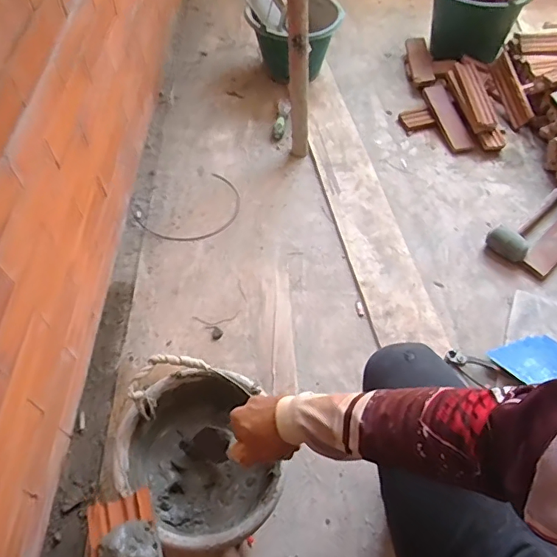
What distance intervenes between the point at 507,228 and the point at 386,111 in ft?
1.745

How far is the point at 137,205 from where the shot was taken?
1.187 metres

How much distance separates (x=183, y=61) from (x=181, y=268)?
2.590ft

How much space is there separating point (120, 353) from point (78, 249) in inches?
8.66

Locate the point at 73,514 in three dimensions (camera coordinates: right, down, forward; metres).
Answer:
(-0.338, 0.392, 0.813)

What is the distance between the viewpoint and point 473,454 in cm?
42.6

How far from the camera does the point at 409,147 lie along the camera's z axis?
135.1cm

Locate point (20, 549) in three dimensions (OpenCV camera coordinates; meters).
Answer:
(-0.380, 0.401, 0.729)

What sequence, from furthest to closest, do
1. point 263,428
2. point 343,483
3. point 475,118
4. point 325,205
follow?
point 475,118, point 325,205, point 343,483, point 263,428

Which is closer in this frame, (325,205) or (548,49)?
(325,205)

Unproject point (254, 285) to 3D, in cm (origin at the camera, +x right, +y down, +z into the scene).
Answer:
(-5.2, 1.7, 106.5)

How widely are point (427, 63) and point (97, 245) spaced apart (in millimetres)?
1103

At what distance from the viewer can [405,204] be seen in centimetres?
122.1

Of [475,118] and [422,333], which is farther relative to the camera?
[475,118]

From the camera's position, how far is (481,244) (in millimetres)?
1142

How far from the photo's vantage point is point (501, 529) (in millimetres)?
510

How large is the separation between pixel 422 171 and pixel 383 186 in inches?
4.88

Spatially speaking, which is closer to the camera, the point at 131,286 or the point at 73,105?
the point at 73,105

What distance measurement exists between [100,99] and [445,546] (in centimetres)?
98.3

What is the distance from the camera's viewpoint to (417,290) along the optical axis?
1054 millimetres

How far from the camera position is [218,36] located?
62.70 inches

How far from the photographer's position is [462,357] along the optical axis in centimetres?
93.9

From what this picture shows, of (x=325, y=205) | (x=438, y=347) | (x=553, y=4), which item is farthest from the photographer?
(x=553, y=4)
